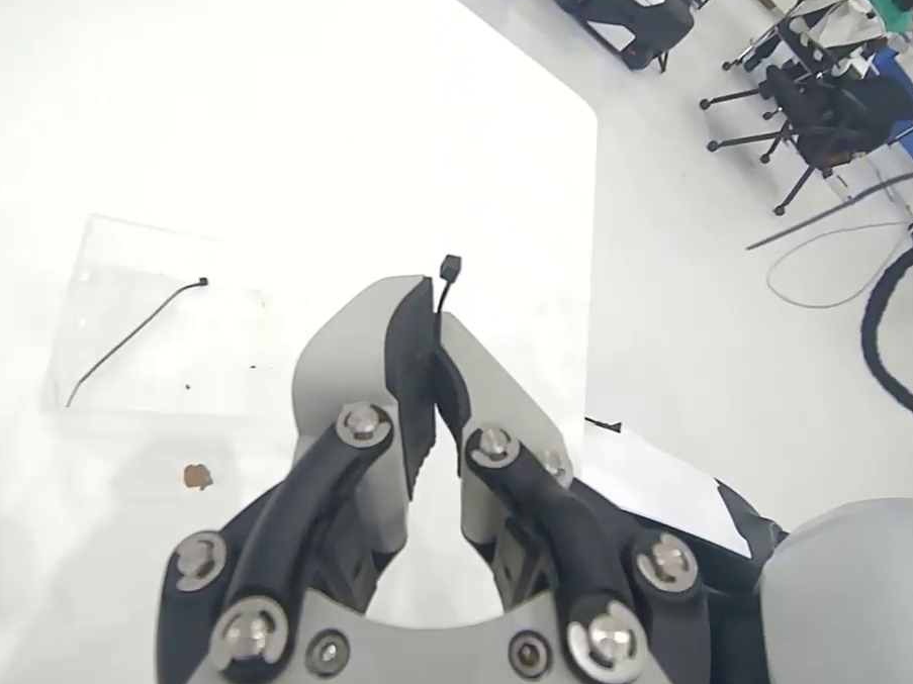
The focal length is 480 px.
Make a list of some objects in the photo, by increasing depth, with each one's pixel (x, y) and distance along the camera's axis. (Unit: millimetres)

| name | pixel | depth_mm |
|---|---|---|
| small brown piece | [197, 476] | 235 |
| clear plastic bag | [211, 351] | 263 |

